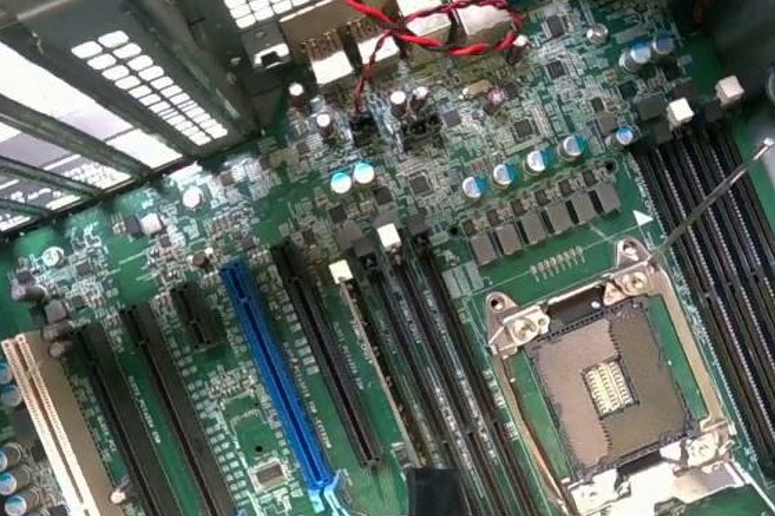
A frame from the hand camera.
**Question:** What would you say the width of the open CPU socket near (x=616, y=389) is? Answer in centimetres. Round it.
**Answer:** 8 centimetres

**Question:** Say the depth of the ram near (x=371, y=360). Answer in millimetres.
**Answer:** 211 millimetres

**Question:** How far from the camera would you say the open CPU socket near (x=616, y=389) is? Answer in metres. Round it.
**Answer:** 0.21 metres

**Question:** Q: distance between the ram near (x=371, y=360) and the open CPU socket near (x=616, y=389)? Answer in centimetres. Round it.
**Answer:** 10 centimetres

